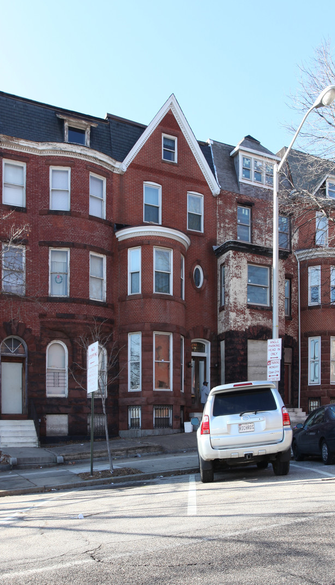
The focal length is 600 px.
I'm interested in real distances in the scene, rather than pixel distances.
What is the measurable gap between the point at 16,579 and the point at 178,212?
848 inches

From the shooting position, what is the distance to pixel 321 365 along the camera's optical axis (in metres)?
26.8

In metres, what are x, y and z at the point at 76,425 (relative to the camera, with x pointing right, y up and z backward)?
(-3.28, -4.77, -21.65)

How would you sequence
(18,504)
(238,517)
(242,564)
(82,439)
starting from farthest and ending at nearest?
(82,439) → (18,504) → (238,517) → (242,564)

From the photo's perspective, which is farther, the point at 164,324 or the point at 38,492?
the point at 164,324

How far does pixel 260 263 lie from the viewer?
26450mm

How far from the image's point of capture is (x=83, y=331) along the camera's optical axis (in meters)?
22.2

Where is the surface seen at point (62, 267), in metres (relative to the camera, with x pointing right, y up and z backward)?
(-3.92, 0.92, -22.48)

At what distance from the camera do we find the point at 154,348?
22.7 meters

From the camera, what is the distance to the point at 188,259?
25644 mm

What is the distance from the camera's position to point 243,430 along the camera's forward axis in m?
10.7

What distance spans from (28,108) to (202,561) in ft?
70.6

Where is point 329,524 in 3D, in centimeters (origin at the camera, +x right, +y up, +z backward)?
(179, -256, -664)

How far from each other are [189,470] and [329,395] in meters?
14.6

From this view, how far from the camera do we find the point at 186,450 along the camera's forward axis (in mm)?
18091

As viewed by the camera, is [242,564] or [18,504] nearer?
[242,564]

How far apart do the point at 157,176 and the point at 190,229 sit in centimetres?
270

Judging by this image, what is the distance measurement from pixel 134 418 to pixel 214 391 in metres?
12.0

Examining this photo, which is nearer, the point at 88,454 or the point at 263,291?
the point at 88,454

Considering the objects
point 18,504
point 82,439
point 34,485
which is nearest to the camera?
point 18,504

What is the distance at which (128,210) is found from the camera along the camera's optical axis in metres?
24.7

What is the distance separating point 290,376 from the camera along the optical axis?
27.7m

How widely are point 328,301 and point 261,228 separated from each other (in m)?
4.55
